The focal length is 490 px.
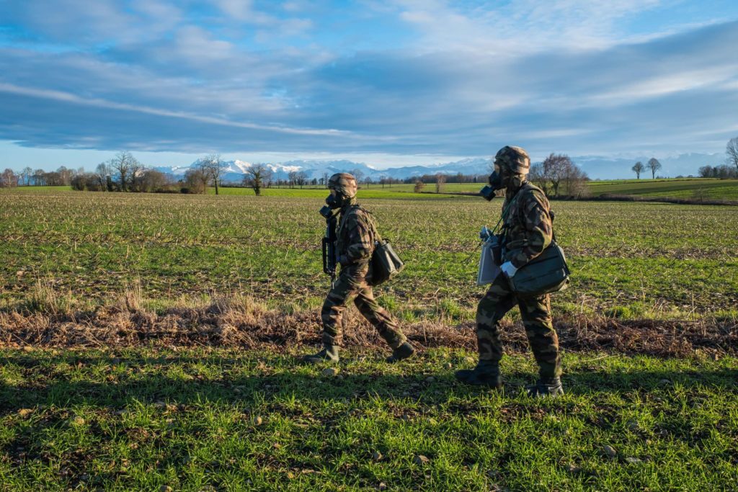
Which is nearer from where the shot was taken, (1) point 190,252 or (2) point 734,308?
(2) point 734,308

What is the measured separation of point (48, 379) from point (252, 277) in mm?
8159

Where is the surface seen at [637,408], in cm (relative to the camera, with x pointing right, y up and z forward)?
(272, -165, 497)

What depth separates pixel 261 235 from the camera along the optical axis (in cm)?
2342

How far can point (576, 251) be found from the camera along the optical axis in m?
20.1

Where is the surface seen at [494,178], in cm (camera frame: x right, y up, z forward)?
(138, 75, 540)

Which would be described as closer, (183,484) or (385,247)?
(183,484)

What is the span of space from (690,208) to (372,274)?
6122cm

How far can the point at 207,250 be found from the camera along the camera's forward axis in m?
18.5

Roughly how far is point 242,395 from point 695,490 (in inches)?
161

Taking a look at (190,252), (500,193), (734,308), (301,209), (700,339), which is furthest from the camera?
(301,209)

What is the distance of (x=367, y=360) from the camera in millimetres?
6340

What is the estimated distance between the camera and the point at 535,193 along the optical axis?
200 inches

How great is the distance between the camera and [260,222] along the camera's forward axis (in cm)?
3025

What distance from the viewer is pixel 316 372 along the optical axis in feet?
19.2

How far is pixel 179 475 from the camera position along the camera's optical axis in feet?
12.4

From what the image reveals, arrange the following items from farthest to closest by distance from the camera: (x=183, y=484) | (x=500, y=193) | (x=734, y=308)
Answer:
(x=734, y=308)
(x=500, y=193)
(x=183, y=484)

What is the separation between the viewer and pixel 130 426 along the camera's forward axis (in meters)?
4.43

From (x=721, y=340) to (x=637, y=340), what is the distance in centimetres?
124

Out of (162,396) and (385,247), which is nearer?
(162,396)

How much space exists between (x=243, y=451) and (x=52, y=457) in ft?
4.98

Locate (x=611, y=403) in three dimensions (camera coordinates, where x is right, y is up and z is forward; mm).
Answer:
(2523, -1642, 5098)

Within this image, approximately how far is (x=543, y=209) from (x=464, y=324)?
11.1 ft
